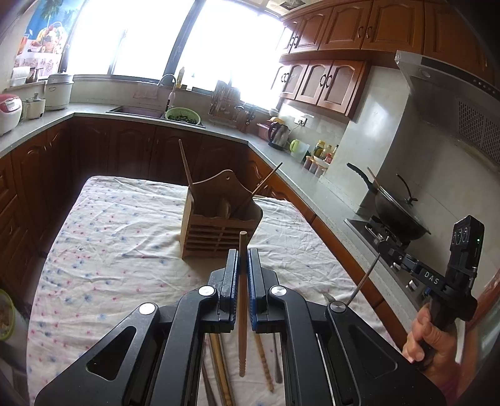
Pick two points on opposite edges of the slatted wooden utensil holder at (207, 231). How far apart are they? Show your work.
True size ≈ 18.5 cm
Edges: (220, 172), (222, 257)
Size in pixels = √((222 − 220)² + (257 − 172)²) = 85 px
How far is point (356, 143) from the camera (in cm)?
93.5
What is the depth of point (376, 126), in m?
0.80
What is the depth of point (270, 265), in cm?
46.3
